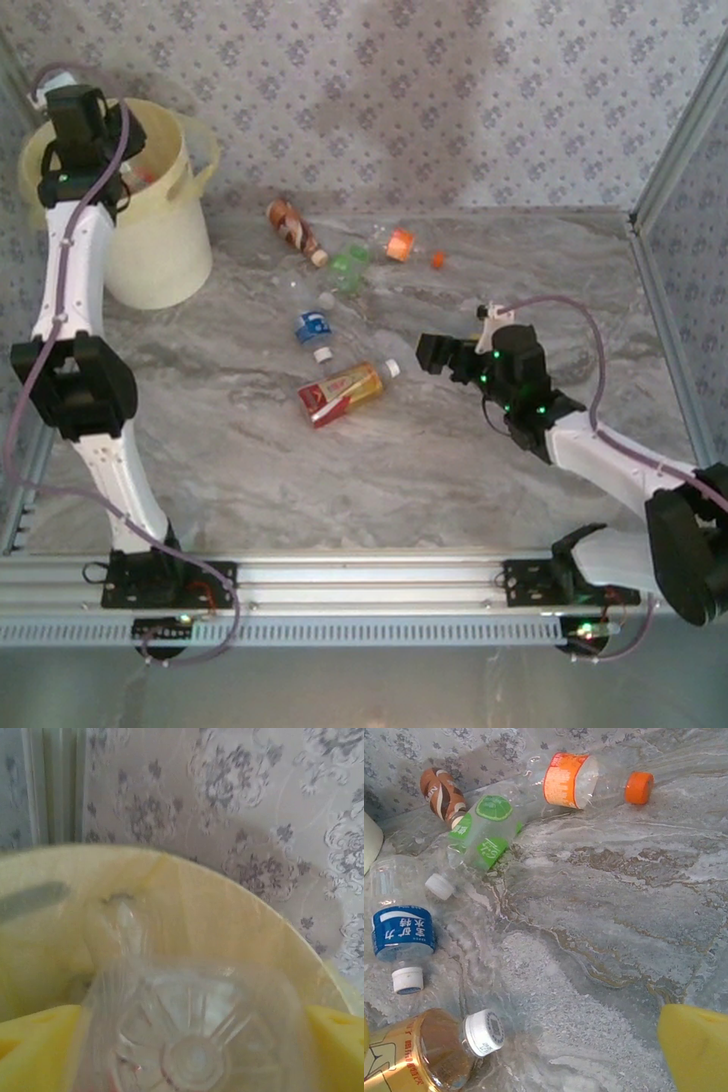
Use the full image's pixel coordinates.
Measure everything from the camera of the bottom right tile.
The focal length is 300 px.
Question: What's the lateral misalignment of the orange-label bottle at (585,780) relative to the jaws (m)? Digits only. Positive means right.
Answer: +0.082

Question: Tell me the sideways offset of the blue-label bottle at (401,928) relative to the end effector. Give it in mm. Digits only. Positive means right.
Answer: -114

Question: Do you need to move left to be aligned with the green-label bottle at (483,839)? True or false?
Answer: true

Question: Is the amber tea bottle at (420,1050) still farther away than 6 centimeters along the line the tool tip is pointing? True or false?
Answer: true

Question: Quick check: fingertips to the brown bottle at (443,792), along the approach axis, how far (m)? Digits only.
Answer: 0.415

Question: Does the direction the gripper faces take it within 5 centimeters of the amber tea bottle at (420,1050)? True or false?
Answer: false

